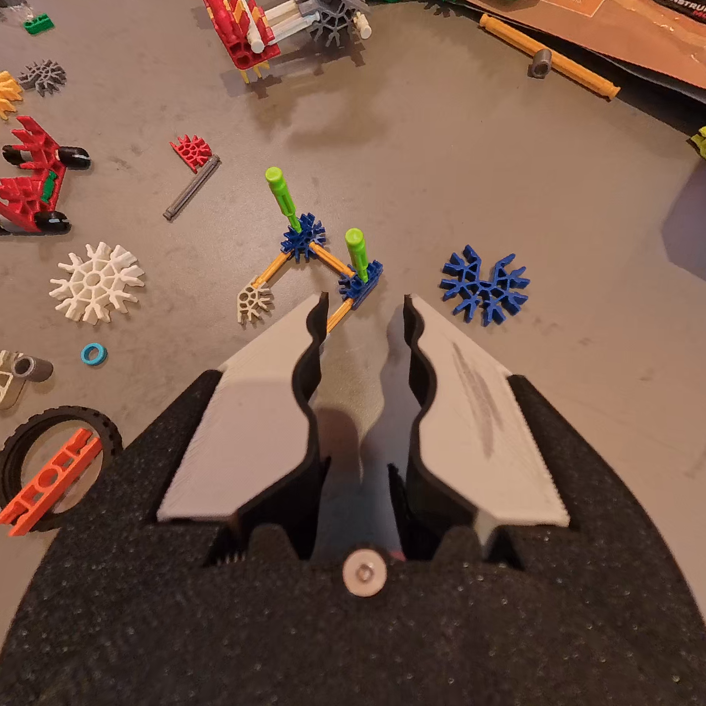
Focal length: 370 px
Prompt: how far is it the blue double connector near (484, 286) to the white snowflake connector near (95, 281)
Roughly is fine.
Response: The 3D distance between the blue double connector near (484, 286) and the white snowflake connector near (95, 281) comes to 175 mm.

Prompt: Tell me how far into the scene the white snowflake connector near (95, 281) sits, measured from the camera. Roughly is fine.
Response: Looking through the camera, the white snowflake connector near (95, 281) is about 170 mm away.

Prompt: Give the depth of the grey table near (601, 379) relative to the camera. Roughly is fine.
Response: Relative to the camera, the grey table near (601, 379) sits at a depth of 150 mm.

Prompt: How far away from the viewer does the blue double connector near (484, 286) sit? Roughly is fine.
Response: The blue double connector near (484, 286) is at a depth of 159 mm.

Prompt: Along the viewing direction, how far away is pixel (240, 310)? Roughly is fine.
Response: Pixel (240, 310) appears at a camera distance of 163 mm.

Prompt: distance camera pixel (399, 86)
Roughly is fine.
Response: Seen from the camera, pixel (399, 86) lies at a depth of 194 mm.

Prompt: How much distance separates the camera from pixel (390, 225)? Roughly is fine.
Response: The z-distance from the camera to pixel (390, 225) is 173 mm.

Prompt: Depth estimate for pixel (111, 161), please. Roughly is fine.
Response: From where the picture was taken, pixel (111, 161) is about 190 mm away.

